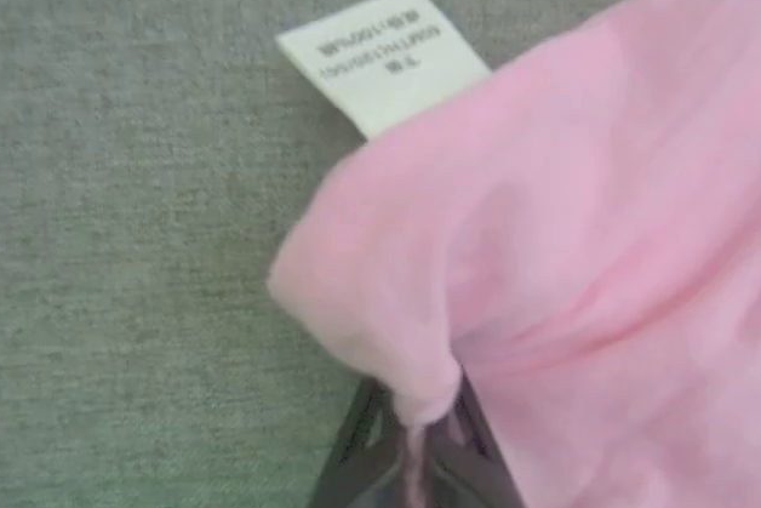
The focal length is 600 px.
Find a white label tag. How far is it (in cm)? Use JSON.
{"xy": [387, 57], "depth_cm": 10.5}
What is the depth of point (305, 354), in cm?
10.2
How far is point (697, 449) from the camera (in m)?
0.113
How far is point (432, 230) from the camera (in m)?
0.098
